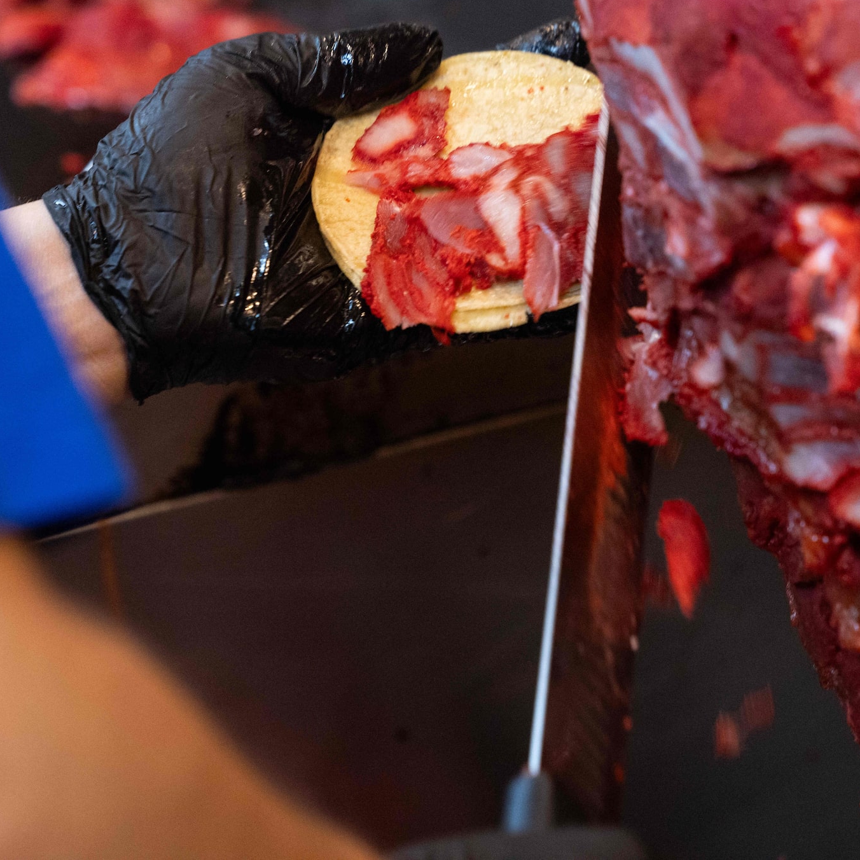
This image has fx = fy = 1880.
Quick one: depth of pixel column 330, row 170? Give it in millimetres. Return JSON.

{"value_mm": 757}

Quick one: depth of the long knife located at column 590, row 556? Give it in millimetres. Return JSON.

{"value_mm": 611}

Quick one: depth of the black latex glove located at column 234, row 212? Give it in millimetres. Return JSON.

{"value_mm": 726}

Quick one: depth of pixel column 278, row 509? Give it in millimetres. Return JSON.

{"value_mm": 803}

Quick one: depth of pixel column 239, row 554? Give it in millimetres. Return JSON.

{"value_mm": 797}

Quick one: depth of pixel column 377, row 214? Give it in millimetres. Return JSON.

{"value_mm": 727}

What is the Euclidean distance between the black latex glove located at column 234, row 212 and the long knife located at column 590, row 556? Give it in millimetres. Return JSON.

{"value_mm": 210}

